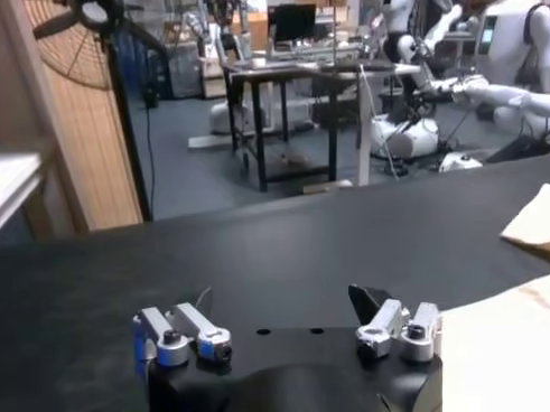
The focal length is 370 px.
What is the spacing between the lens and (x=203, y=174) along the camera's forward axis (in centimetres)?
284.8

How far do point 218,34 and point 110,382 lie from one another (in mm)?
3997

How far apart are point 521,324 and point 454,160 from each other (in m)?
2.037

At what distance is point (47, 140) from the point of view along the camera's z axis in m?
0.870

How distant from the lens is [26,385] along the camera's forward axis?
0.831 feet

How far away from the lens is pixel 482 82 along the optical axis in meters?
1.484

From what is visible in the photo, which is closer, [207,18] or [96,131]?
[96,131]

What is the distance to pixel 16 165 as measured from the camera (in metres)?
0.732

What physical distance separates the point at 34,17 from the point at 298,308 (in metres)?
1.301

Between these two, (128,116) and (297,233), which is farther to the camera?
(128,116)

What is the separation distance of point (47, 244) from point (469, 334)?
44.1cm

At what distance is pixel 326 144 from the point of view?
3.307 metres

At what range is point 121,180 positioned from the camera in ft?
5.608

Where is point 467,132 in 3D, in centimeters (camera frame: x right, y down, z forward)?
(139.4, -53.0, 267.4)

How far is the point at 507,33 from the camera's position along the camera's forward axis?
158.8 cm

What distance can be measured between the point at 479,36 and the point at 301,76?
2.793 feet

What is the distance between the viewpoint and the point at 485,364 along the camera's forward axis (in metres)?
0.250

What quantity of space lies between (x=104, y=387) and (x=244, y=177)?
2.498m

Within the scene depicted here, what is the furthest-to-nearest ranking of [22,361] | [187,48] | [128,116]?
[187,48], [128,116], [22,361]

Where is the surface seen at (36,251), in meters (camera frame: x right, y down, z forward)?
(-0.273, 0.052, 0.413)

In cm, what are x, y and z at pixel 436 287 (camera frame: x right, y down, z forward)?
(14.1, 7.1, 32.3)

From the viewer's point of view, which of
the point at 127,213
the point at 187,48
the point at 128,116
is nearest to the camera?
the point at 128,116

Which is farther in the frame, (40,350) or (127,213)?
(127,213)
